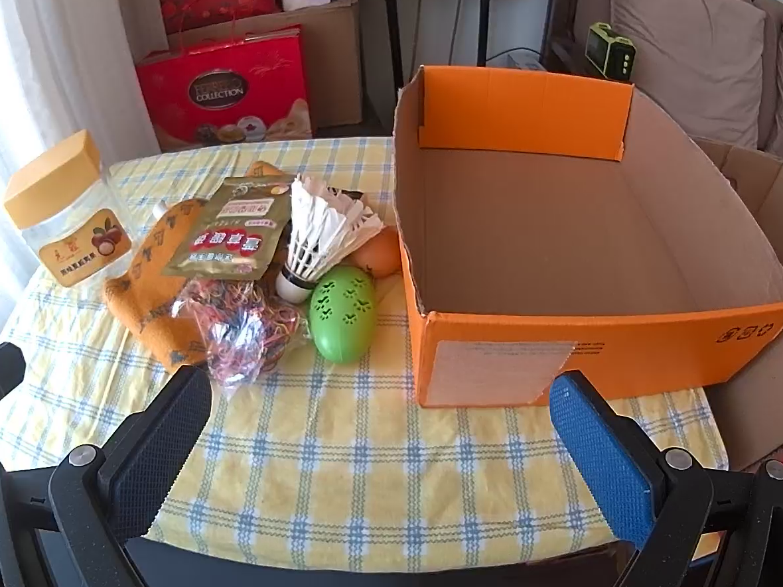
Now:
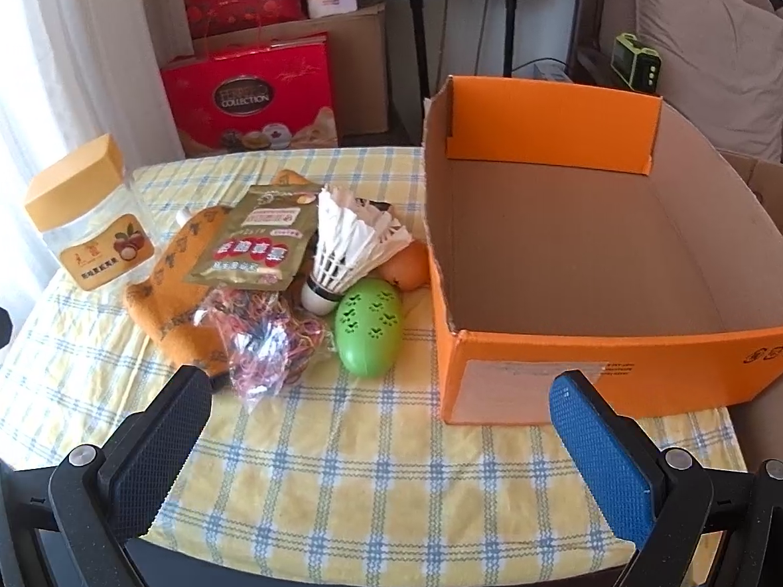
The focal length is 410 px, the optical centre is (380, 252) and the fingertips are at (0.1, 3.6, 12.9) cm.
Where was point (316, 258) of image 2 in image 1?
[290, 247]
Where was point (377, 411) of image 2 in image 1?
[353, 396]
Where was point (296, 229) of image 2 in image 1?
[270, 219]
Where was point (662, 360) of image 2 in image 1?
[634, 339]
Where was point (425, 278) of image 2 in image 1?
[397, 264]
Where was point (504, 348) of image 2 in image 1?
[474, 328]
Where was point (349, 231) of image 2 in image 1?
[321, 220]
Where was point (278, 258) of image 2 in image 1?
[252, 248]
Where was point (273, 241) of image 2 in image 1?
[247, 231]
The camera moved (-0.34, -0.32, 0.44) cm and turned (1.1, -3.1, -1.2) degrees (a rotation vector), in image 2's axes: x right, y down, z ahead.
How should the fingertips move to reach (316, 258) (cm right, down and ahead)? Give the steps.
In image 1: (290, 247)
Lens distortion: small
With the camera's turn undone = (290, 247) rotated by (-1.1, 3.1, 1.2) degrees = (313, 253)
Parallax in y = 253 - 258 = -5 px, too small to triangulate
Estimated depth ~ 26.3 cm
Right of the camera = (x - centre x) * depth / focal length = (316 - 380) * 26.3 / 410 = -4.1 cm
Down from the camera = (y - centre y) * depth / focal length = (258 - 252) * 26.3 / 410 = 0.4 cm
Offset = (right, down, depth) - fingertips = (-4.1, 0.4, 26.3) - (0.1, 3.6, 12.9) = (-4.2, -3.2, 13.4) cm
Would the fingertips close on that exact spot? no
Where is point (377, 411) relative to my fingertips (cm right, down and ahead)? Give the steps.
In image 1: (353, 396)
Lens distortion: small
With the camera's turn undone = (353, 396) rotated by (-1.1, 3.1, 1.2) degrees = (372, 404)
Parallax in y = 404 - 411 = -7 px, too small to triangulate
Estimated depth ~ 22.4 cm
Right of the camera ~ -0.2 cm
Down from the camera ~ 9.2 cm
Offset = (right, down, depth) - fingertips = (-0.2, 9.2, 22.4) - (0.1, 3.6, 12.9) = (-0.3, 5.6, 9.5) cm
Would the fingertips close on that exact spot? no
